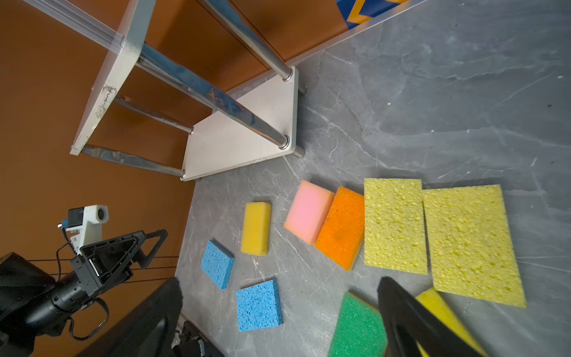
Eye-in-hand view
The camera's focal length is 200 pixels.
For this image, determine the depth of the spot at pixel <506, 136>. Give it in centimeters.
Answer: 25.4
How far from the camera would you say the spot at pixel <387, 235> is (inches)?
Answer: 11.4
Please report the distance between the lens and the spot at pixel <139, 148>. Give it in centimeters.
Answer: 69.4
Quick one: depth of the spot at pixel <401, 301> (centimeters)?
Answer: 7.6
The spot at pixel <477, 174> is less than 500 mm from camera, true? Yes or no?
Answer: yes
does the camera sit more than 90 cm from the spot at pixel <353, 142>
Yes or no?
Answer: no
